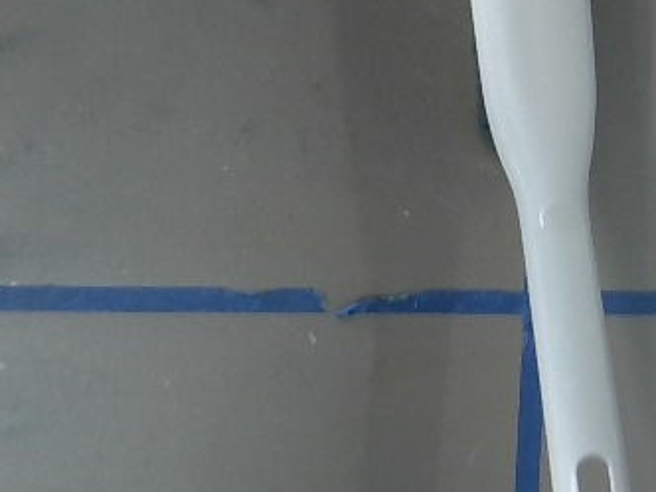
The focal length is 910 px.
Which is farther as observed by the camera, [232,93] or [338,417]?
[338,417]

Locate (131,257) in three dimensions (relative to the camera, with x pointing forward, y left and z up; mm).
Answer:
(361, 74, -4)

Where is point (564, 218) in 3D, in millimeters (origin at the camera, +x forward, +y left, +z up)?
(294, -78, 9)

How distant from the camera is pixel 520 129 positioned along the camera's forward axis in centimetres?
29.2

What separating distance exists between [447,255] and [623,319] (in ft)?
0.25

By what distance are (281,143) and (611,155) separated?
12.8 centimetres

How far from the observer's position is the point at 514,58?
28.8cm

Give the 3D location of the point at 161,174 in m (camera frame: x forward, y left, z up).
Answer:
(0.355, 0.062, 0.027)

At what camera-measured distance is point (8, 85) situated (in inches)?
13.82

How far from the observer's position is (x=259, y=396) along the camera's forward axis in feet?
1.21

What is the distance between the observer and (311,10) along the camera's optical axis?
340mm

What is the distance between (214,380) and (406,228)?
96 millimetres

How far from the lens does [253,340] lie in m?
0.36

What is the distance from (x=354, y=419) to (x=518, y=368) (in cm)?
6.9

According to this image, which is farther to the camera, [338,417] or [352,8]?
[338,417]

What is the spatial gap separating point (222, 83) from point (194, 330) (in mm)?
96

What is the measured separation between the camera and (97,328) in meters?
0.37

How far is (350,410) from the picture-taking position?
0.37 m

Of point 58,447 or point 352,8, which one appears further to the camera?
point 58,447

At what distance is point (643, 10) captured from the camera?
13.13 inches

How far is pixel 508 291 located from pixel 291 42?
0.419ft
